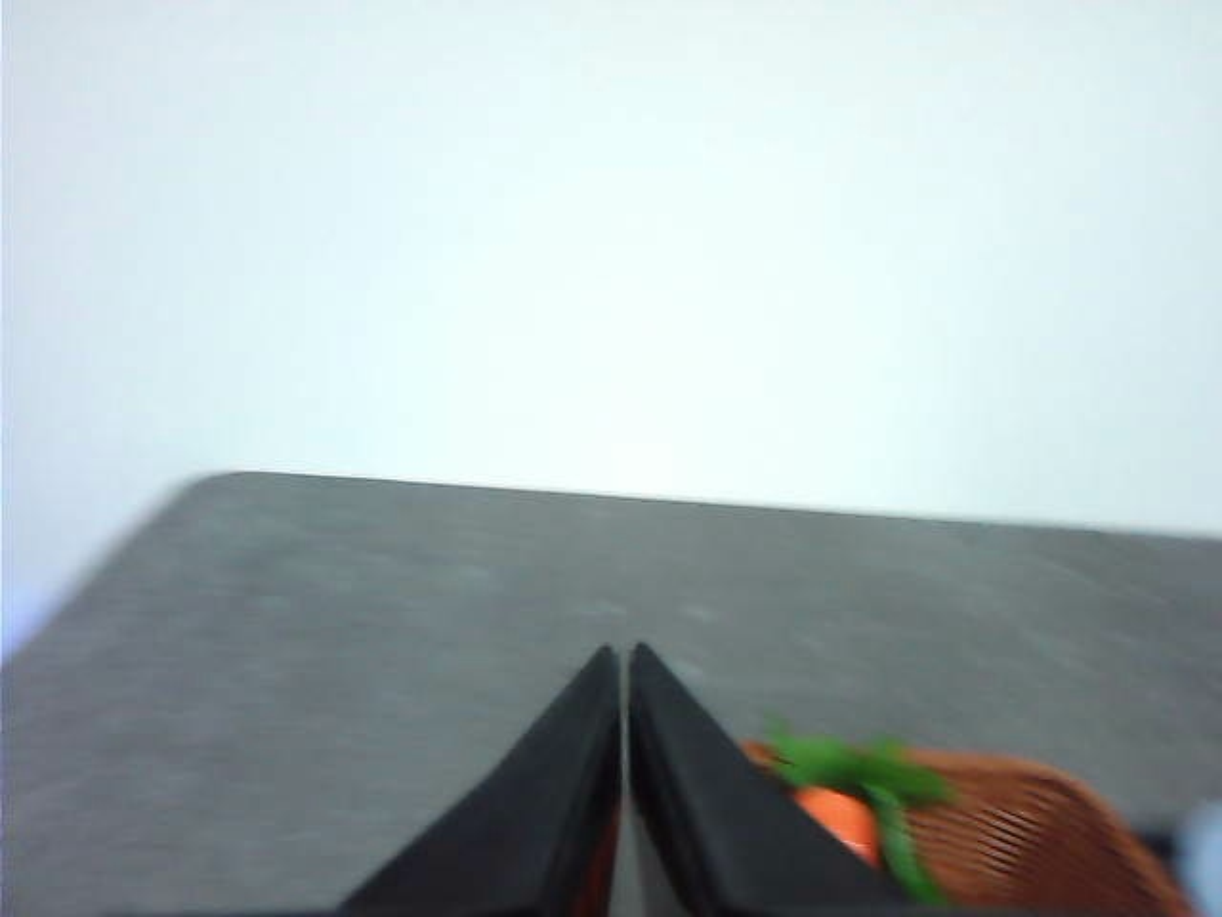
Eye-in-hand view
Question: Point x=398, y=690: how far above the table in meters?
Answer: 0.000 metres

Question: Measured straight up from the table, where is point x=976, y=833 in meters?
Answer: 0.031 metres

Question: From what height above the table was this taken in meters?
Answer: 0.342 metres

